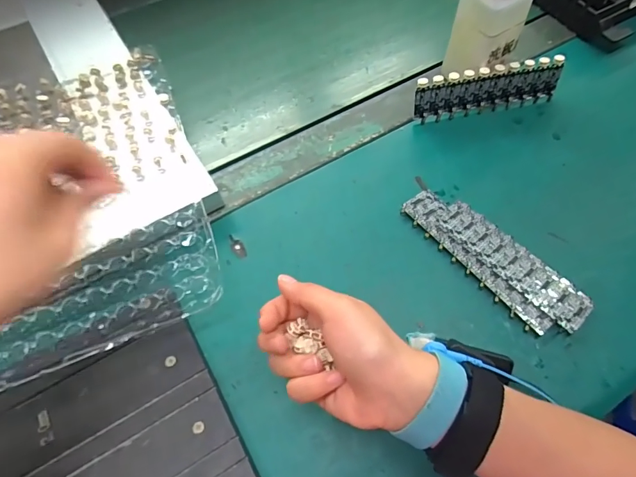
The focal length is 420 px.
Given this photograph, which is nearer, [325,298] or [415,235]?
[325,298]

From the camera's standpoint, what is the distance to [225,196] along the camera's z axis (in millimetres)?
399

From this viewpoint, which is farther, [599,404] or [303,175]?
[303,175]

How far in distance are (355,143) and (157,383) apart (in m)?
0.273

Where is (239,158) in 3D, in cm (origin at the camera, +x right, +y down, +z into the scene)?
(-7.5, -7.9, 42.2)

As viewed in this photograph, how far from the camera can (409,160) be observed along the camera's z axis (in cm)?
41.1

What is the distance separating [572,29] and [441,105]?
8.37 inches

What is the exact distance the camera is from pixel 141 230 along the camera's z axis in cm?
35.1

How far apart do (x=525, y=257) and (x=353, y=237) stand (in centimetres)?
14.8

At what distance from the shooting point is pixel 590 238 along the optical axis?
34.8 centimetres

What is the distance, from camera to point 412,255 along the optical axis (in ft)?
1.181

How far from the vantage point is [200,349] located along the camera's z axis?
335mm

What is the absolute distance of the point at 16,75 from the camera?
0.457 meters

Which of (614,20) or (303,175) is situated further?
(614,20)

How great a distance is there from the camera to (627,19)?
1.544ft

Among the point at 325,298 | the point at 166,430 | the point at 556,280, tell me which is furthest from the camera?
the point at 556,280

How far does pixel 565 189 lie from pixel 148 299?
1.206 feet

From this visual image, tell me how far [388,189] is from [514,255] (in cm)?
12.7

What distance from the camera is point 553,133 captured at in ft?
1.325

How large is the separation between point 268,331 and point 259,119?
0.844 ft

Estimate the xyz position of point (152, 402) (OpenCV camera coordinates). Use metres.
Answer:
(-0.115, 0.115, 0.307)

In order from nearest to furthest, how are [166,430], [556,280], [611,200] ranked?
[166,430]
[556,280]
[611,200]

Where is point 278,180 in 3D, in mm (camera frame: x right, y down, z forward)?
(-36, -55, 405)
